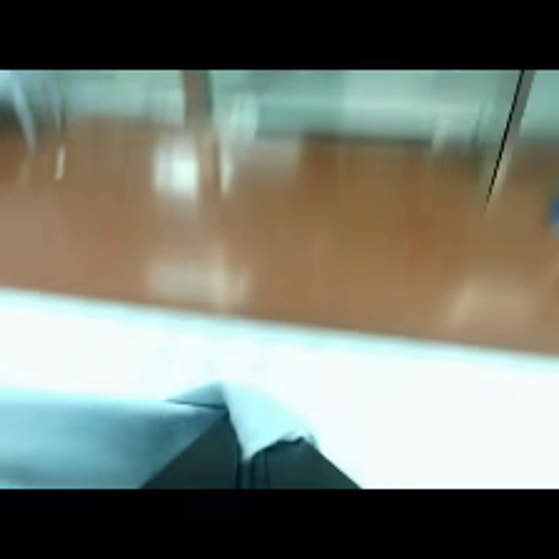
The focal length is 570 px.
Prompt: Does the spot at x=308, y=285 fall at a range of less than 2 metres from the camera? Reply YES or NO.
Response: YES

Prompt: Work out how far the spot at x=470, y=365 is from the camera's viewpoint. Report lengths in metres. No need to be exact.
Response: 0.83 metres

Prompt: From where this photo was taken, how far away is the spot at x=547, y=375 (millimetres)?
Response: 815 millimetres

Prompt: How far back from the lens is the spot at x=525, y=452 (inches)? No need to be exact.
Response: 29 inches

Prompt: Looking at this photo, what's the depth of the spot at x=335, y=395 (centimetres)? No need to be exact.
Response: 82 centimetres

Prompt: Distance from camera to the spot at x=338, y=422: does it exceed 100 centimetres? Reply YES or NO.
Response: NO

